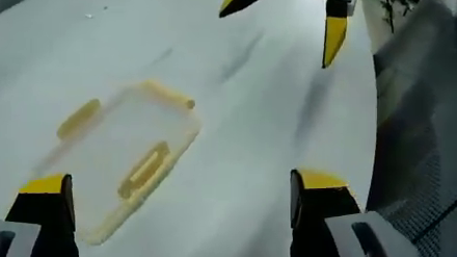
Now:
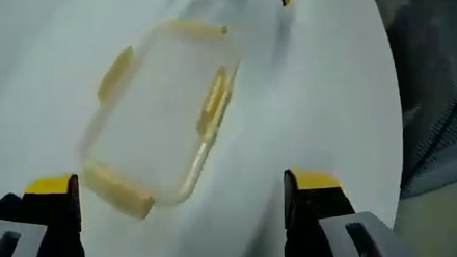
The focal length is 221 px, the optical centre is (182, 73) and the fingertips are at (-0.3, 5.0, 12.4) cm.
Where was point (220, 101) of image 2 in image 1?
[155, 173]
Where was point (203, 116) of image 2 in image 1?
[126, 183]
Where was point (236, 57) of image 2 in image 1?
[192, 133]
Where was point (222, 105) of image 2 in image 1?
[158, 176]
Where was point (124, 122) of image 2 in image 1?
[72, 164]
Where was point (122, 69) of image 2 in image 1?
[82, 119]
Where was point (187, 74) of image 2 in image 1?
[141, 138]
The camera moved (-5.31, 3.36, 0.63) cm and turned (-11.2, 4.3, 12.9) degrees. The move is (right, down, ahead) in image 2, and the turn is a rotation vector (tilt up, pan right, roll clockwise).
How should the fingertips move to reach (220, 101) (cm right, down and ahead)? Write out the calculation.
Same point in image 1: (155, 173)
Lens distortion: small
With the camera's turn undone = (155, 173) rotated by (11.2, -4.3, -12.9) degrees = (158, 130)
Disparity in x = 158 - 220 = -62 px
Pixels from centre = 158 - 182 = -24 px
Depth = (focal length * move right - pixels from centre * move ahead) / disparity = (221 * (-5.31) - (-24) * 0.63) / (-62) = (-1173.51 - (-15.12)) / (-62) = -1158.39 / (-62) = 18.7 cm
Right of the camera = (x - centre x) * depth / focal length = (220 - 182) * 18.7 / 221 = 3.2 cm
Down from the camera = (y - centre y) * depth / focal length = (101 - 73) * 18.7 / 221 = 2.4 cm
Offset = (right, down, depth) - fingertips = (3.2, 2.4, 18.7) - (-0.3, 5.0, 12.4) = (3.5, -2.6, 6.3) cm
Between the fingers? no
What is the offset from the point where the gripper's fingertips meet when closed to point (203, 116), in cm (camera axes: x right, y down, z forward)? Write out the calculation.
Same point in image 1: (126, 183)
Lens distortion: large, but it mostly cancels out here
With the camera's turn undone = (126, 183) rotated by (11.2, -4.3, -12.9) degrees = (133, 146)
Disparity in x = 133 - 203 = -70 px
Pixels from centre = 133 - 182 = -49 px
Depth = (focal length * move right - pixels from centre * move ahead) / disparity = (221 * (-5.31) - (-49) * 0.63) / (-70) = (-1173.51 - (-30.87)) / (-70) = -1142.64 / (-70) = 16.3 cm
Right of the camera = (x - centre x) * depth / focal length = (203 - 182) * 16.3 / 221 = 1.5 cm
Down from the camera = (y - centre y) * depth / focal length = (116 - 73) * 16.3 / 221 = 3.2 cm
Offset = (right, down, depth) - fingertips = (1.5, 3.2, 16.3) - (-0.3, 5.0, 12.4) = (1.8, -1.8, 3.9) cm
Between the fingers? no
